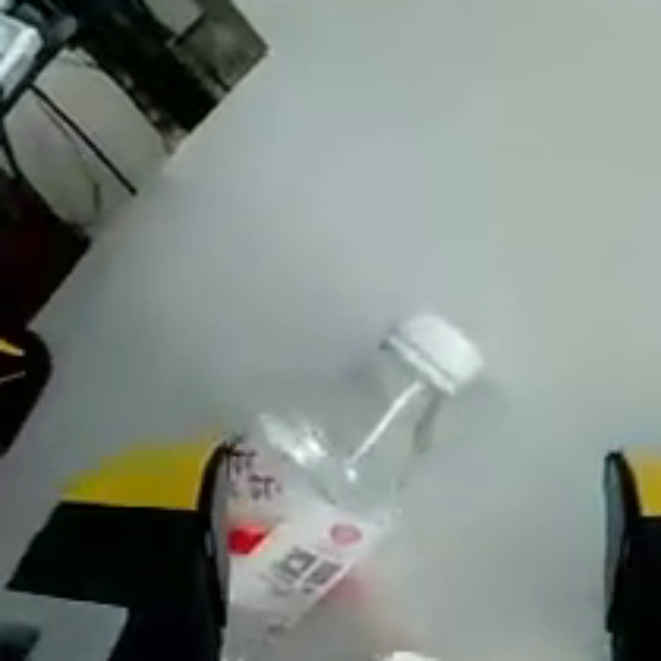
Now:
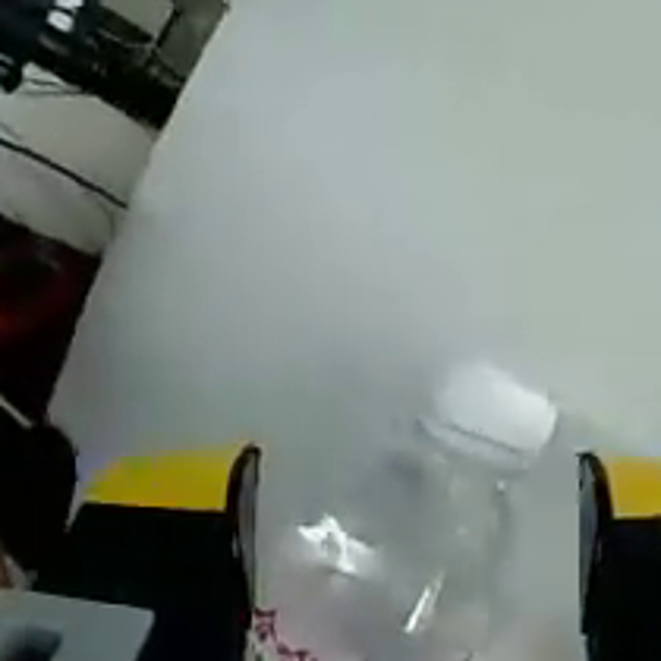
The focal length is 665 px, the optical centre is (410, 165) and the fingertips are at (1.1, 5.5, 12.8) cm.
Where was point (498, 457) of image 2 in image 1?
[436, 378]
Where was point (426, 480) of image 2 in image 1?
[380, 385]
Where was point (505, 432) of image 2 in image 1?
[445, 361]
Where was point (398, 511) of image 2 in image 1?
[359, 401]
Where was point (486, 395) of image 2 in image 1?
[435, 332]
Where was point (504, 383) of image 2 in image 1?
[446, 327]
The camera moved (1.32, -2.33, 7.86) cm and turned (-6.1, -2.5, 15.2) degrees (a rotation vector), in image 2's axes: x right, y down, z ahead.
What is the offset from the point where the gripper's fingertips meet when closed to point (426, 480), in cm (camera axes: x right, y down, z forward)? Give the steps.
Same point in image 1: (380, 385)
Lens distortion: too large to triangulate
Depth by eye ≈ 13.6 cm
Right of the camera ≈ 0.3 cm
Down from the camera ≈ 7.0 cm
Offset = (right, down, depth) - fingertips = (0.3, 7.0, 13.6) - (1.1, 5.5, 12.8) = (-0.8, 1.5, 0.8) cm
Between the fingers? maybe
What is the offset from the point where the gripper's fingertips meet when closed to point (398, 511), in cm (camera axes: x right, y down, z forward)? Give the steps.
Same point in image 1: (359, 401)
Lens distortion: too large to triangulate
Depth by eye ≈ 13.5 cm
Right of the camera ≈ -0.3 cm
Down from the camera ≈ 7.8 cm
Offset = (right, down, depth) - fingertips = (-0.3, 7.8, 13.5) - (1.1, 5.5, 12.8) = (-1.4, 2.3, 0.7) cm
Between the fingers? no
